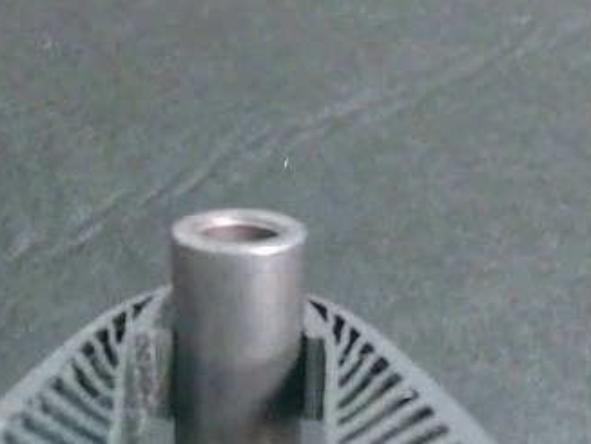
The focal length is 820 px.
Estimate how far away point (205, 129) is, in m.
0.30
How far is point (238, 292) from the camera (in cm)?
11.5
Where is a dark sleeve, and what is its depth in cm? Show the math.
Pixel: (236, 296)
Edges: (173, 346), (304, 347)
Size in the image = √((304 - 173)² + (347 - 346)²) = 131 px
Real size ≈ 1.9 cm
Distance = focal length × real size / size in the image = 820 × 1.9 / 131 = 11.9 cm
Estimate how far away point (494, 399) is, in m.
0.25
